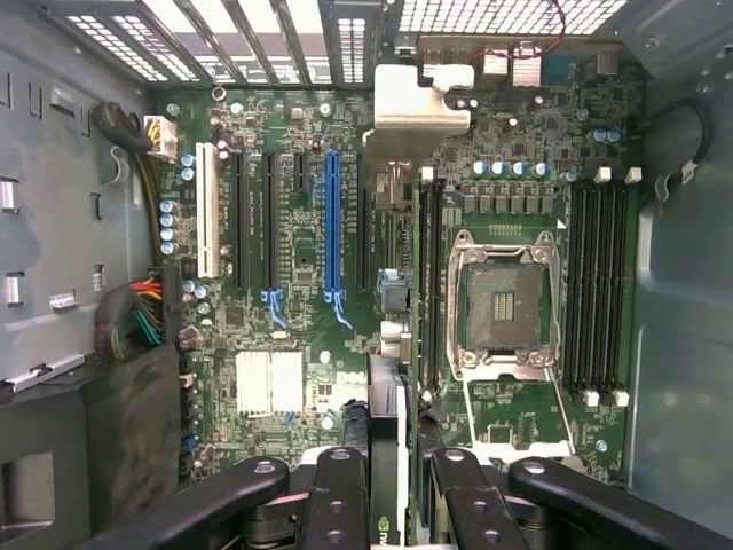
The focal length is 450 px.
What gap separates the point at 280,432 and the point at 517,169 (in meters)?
0.239

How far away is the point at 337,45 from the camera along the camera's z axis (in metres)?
0.229

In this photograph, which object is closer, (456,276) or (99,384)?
(99,384)

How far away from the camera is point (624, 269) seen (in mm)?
303

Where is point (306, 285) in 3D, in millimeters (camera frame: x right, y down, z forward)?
(-40, 4, 305)

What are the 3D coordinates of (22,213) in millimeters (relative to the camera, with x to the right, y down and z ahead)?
(-146, -28, 189)

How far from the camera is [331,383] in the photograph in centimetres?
31.0

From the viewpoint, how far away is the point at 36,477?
7.09 inches

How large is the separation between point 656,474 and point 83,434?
326mm

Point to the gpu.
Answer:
(389, 332)

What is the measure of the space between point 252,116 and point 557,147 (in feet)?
0.666

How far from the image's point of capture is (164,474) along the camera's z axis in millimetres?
267

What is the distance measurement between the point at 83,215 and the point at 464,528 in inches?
9.34

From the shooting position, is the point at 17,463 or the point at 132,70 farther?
the point at 132,70

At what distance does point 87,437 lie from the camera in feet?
0.635

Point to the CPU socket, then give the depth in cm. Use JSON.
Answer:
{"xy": [504, 304], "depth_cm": 30.6}

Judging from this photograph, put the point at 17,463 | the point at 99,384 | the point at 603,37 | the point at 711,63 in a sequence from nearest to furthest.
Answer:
the point at 17,463
the point at 99,384
the point at 711,63
the point at 603,37

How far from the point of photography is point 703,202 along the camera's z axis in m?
0.249

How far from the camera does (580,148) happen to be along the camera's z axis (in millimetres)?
299
